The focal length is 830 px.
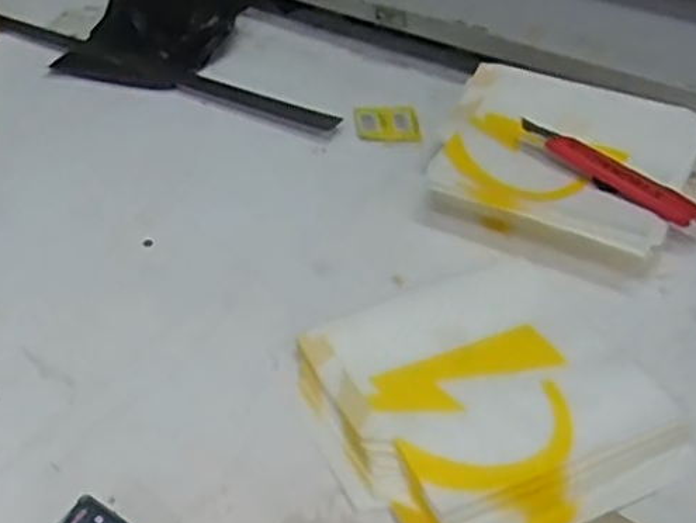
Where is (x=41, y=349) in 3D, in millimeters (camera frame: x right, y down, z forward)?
(-224, 64, 595)

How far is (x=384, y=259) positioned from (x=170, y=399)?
204 millimetres

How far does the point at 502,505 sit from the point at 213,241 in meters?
0.320

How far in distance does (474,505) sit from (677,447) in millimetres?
142

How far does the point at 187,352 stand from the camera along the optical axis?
0.597 m

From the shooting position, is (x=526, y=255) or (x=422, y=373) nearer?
(x=422, y=373)

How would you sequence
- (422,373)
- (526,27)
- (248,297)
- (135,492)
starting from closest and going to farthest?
(135,492) → (422,373) → (248,297) → (526,27)

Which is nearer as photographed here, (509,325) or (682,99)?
(509,325)

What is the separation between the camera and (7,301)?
2.082 ft

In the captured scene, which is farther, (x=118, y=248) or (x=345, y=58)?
(x=345, y=58)

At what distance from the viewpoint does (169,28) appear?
882mm

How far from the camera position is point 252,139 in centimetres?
77.2

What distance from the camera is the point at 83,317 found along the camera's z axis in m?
0.618

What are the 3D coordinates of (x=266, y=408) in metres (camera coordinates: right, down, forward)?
(-0.055, 0.099, 0.556)

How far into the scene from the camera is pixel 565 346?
0.572 m

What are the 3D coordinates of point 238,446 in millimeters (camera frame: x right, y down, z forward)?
(-71, 120, 535)

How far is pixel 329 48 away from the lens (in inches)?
35.75

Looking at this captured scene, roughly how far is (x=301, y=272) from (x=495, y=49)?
313mm

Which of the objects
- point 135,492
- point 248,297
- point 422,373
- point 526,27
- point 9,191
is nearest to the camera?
point 135,492

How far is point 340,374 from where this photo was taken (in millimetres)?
556

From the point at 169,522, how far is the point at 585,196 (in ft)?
1.311

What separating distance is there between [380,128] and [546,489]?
0.394m

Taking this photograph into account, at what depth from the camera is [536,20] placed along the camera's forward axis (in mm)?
802
